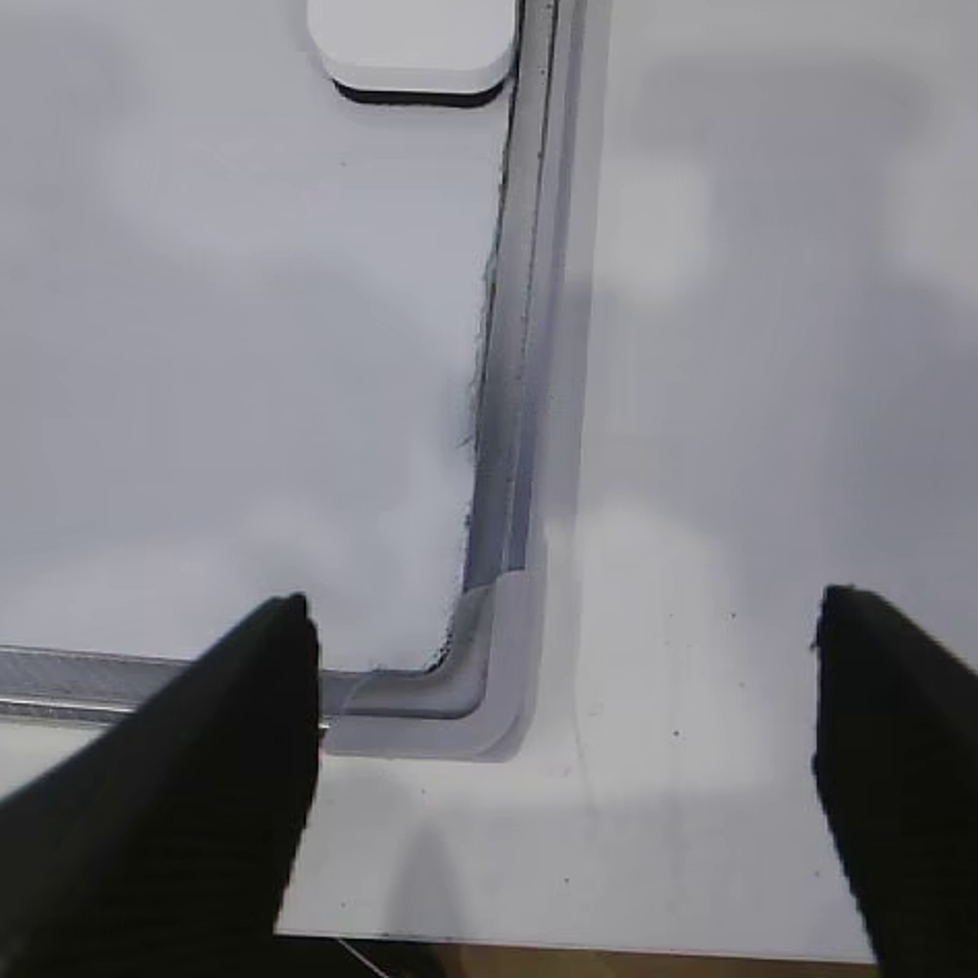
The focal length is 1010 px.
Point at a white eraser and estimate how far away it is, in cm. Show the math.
Pixel: (393, 42)
Endpoints: (315, 44), (513, 44)
Span in pixels = 513 - 315 = 198 px
True span ≈ 6.0 cm
Depth = focal length × true span / span in pixels = 1010 × 6.0 / 198 = 30.6 cm
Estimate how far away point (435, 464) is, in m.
0.292
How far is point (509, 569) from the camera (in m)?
0.277
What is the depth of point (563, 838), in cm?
26.5
